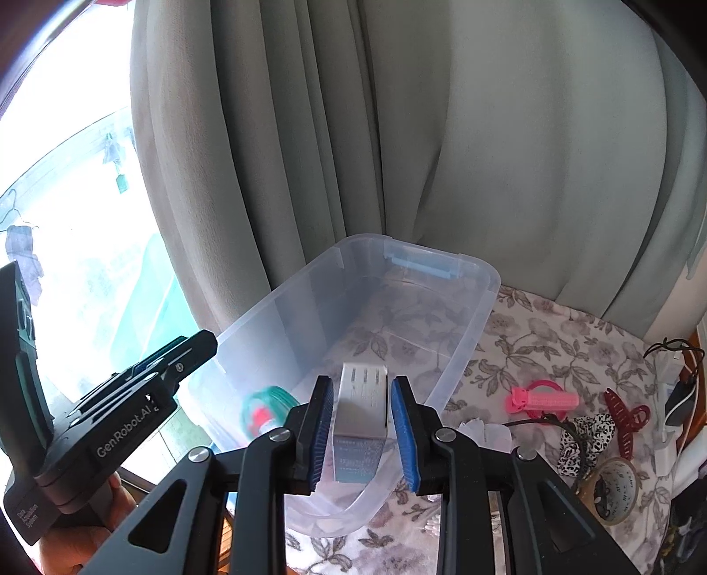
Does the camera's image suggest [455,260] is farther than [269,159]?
Yes

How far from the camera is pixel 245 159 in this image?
0.232 meters

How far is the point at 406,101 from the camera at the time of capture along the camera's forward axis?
1.071 feet

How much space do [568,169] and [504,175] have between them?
0.355 feet

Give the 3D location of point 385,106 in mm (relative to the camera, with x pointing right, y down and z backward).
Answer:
(43, -333, -347)

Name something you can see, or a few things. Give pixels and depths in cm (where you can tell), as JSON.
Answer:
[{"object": "small white box", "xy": [363, 413], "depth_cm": 11.4}, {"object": "container", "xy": [484, 288], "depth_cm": 26.8}, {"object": "hair bands", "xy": [264, 405]}, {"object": "leopard scrunchie", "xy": [585, 433]}, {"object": "pink hair roller", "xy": [545, 398], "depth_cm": 27.6}, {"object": "tape roll", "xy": [614, 486]}]

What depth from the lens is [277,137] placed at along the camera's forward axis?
0.240 m

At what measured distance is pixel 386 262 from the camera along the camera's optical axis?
358 millimetres

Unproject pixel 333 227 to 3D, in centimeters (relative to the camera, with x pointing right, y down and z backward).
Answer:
(-4.4, -14.6, -45.6)

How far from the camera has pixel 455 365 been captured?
19.0 cm

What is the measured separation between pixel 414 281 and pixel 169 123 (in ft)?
1.108

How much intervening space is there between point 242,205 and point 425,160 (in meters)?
0.309

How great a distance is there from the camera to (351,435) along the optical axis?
10.8 cm

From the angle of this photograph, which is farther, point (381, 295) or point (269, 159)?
point (381, 295)

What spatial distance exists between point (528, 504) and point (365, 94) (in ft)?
1.638

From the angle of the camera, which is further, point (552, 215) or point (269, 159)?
point (552, 215)

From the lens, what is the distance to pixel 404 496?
0.824 ft

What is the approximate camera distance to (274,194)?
0.270 m
